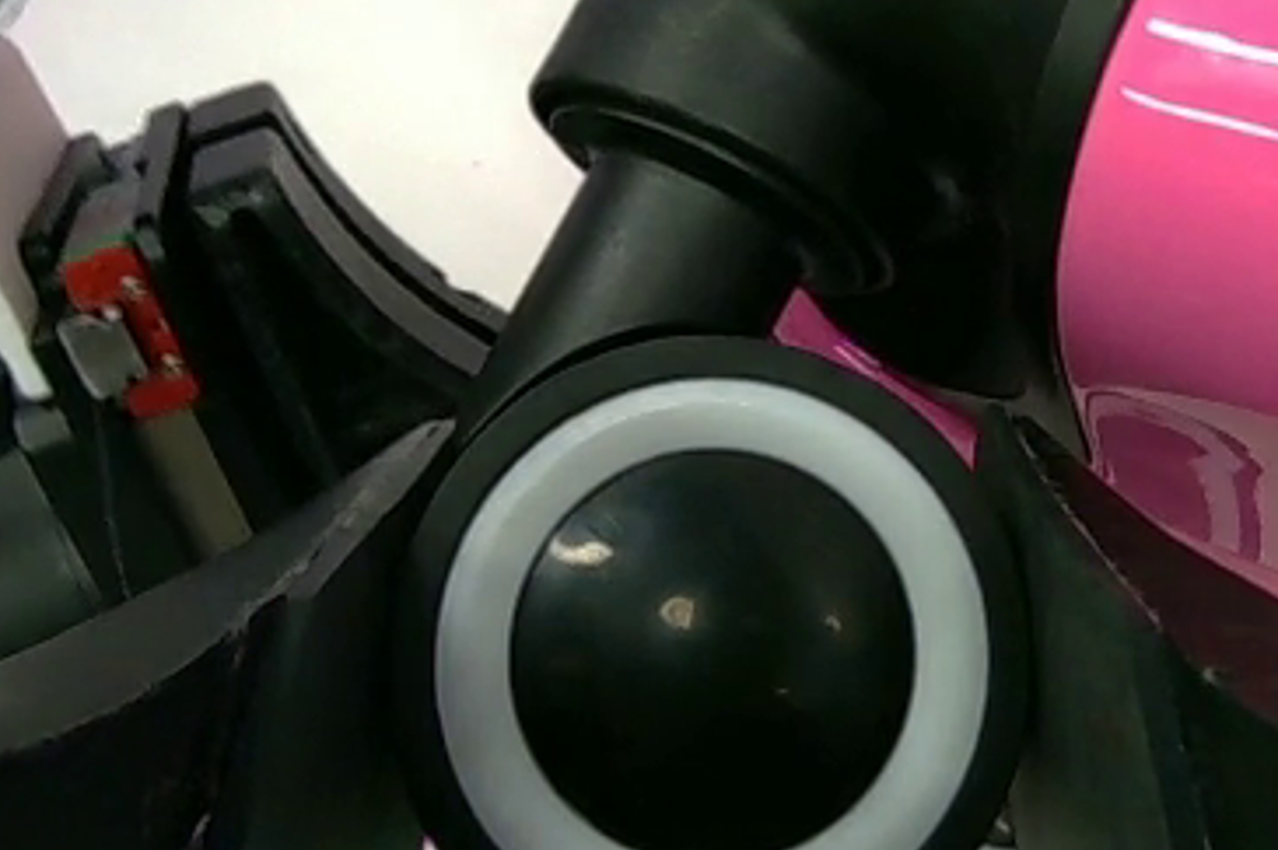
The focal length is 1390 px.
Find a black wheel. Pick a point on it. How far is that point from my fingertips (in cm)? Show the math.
Where the fingertips would meet: at (725, 451), depth ≈ 14.9 cm
Black wheel: at (709, 690), depth ≈ 11.1 cm
Ahead = object depth - fingertip depth = 11.1 - 14.9 = -3.8 cm
Right of the fingertips ≈ 0.0 cm
Down from the fingertips ≈ 1.4 cm
Straight-line distance = sqrt(ahead^2 + right^2 + down^2) = sqrt((-3.8)^2 + 0.0^2 + 1.4^2) = 4.0 cm
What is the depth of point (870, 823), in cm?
10.9
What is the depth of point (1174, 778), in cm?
7.8
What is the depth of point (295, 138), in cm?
18.4
